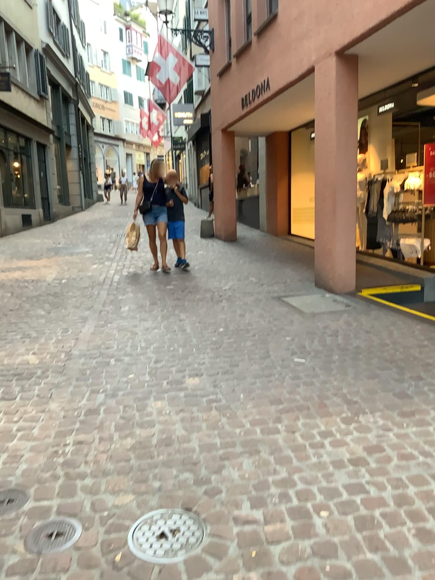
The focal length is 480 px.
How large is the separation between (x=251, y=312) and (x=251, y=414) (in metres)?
2.21

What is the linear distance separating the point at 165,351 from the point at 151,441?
4.57 ft

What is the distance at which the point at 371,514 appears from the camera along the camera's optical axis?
6.25 ft

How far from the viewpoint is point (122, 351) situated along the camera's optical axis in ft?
12.7

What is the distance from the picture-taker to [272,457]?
2.33 meters

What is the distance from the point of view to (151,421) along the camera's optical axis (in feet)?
8.95

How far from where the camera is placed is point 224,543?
178cm

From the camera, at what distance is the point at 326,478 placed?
2152 mm

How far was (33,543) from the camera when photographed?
181 centimetres

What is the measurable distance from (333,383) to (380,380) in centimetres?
31

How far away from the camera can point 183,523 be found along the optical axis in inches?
74.6

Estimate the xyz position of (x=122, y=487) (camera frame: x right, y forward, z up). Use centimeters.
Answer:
(-42, 214, -90)

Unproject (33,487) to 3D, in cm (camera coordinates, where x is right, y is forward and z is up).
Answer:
(-82, 215, -91)

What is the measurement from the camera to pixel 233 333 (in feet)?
14.1

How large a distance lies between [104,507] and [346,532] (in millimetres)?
977

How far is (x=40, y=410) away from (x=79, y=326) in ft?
5.71

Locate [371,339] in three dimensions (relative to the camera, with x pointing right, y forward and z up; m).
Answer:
(1.28, 3.97, -0.46)

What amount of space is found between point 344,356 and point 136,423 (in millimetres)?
1720
